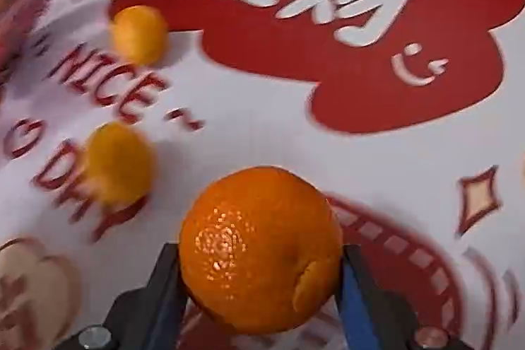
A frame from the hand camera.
Hey, how wide's the orange at (261, 235)? Answer in a sentence. I'd estimate 4.1 centimeters.
